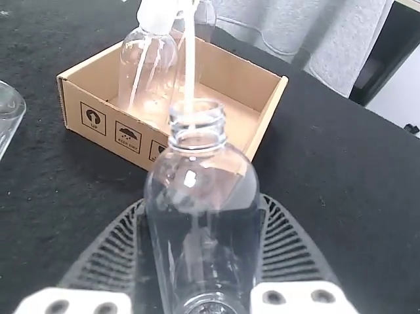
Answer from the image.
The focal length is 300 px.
Q1. What is the distance between the camera and the spot at pixel (70, 145)? Answer in a sentence.
A1. Looking through the camera, the spot at pixel (70, 145) is about 9.4 in away.

Q2. In terms of distance to the camera, which is greater: the spot at pixel (287, 15) or the spot at pixel (283, 159)? Answer in a sentence.
A2. Comparing the spot at pixel (283, 159) and the spot at pixel (287, 15), the more distant object is the spot at pixel (287, 15).

Q3. What's the camera depth reading for the spot at pixel (98, 16)? Answer in a sentence.
A3. The camera sees the spot at pixel (98, 16) at a depth of 14.9 in.

Q4. Camera-to-spot at pixel (80, 210) range? Answer in a sentence.
A4. In camera coordinates, the spot at pixel (80, 210) has a depth of 8.2 in.

Q5. Could you check if the spot at pixel (22, 286) is closer to the camera than 10 in? (yes/no)
A5. yes

Q6. What's the camera's distance to the spot at pixel (399, 16)? Answer in a sentence.
A6. In this image, the depth of the spot at pixel (399, 16) is roughly 47.0 in.

